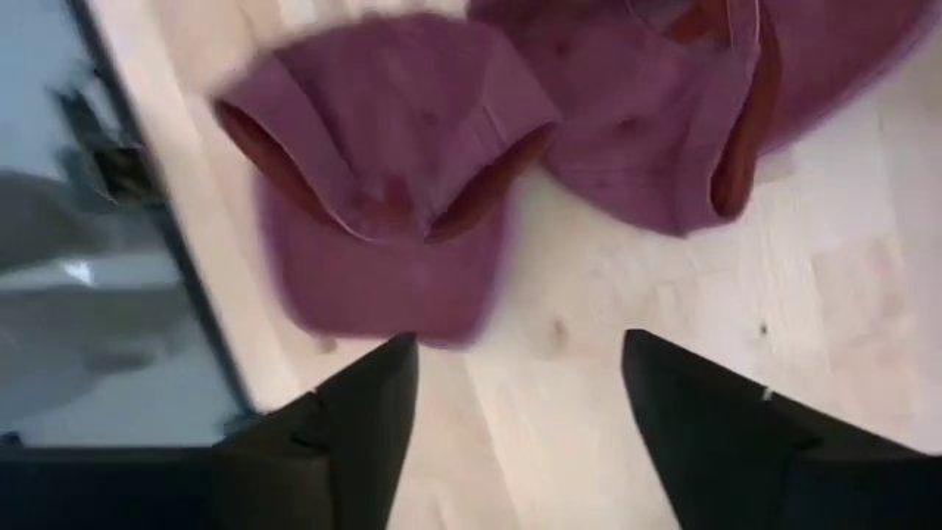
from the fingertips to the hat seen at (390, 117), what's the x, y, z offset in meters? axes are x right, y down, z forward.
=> (-0.065, -0.119, 0.205)
